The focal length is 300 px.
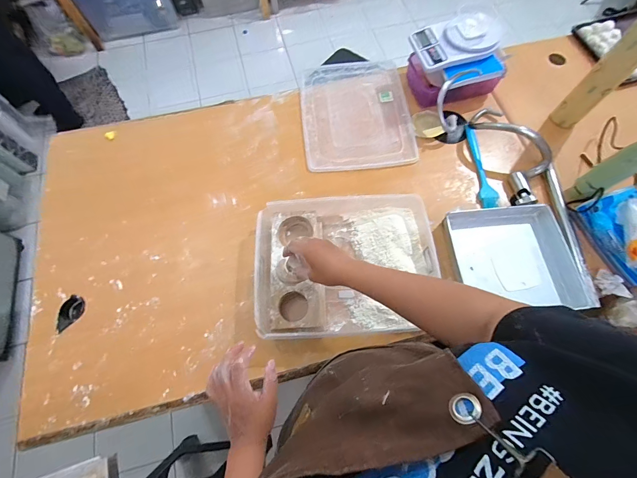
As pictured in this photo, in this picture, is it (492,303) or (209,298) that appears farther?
(209,298)

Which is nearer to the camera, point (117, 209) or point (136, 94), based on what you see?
point (117, 209)

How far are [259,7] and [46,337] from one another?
2018mm

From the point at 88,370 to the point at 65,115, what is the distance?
168.2cm

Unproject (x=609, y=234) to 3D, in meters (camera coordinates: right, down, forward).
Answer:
(0.577, -0.008, 0.592)

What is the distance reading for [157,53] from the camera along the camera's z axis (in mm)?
1822

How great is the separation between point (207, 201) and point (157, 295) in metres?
0.24

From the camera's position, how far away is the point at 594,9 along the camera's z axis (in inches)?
70.37

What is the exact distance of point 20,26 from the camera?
166.9cm

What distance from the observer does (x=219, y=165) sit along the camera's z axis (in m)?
0.73

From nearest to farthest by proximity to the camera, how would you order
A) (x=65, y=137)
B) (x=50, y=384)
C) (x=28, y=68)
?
(x=50, y=384) < (x=65, y=137) < (x=28, y=68)

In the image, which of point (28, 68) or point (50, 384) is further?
point (28, 68)

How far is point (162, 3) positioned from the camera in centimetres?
177.0

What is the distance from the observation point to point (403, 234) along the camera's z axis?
62.9cm

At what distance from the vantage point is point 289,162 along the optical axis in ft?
2.44

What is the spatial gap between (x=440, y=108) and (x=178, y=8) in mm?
1960

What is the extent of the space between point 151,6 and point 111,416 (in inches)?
86.31

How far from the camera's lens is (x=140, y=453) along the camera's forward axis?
105.3 cm

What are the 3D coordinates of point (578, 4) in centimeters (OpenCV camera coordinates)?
(158.2, -143.1, 181.8)

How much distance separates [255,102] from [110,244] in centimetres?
49.8

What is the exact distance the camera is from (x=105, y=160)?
2.421 ft

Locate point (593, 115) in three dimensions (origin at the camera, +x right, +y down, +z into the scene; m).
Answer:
(0.637, -0.286, 0.692)

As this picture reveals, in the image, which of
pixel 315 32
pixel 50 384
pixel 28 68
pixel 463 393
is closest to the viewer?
pixel 463 393
